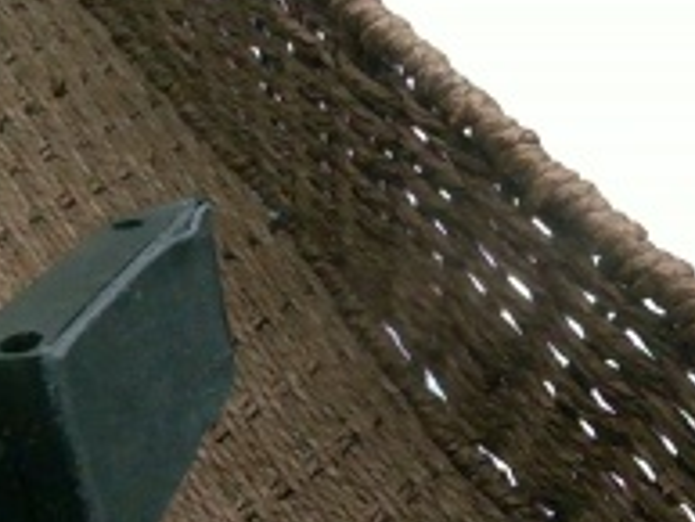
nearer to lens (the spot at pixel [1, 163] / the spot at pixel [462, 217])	spot at pixel [462, 217]
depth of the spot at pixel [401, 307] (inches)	8.8
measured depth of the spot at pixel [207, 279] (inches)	4.0
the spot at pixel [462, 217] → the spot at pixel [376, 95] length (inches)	1.3
